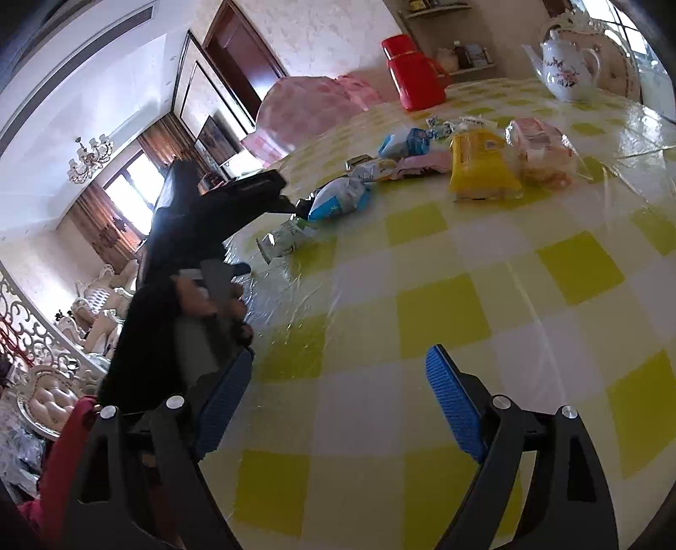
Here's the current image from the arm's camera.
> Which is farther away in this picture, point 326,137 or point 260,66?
point 260,66
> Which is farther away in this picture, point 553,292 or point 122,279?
point 122,279
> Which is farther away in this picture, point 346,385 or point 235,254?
point 235,254
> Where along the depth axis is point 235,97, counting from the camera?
202.4 cm
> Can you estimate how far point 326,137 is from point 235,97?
211.9 cm
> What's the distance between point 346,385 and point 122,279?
486.8 cm
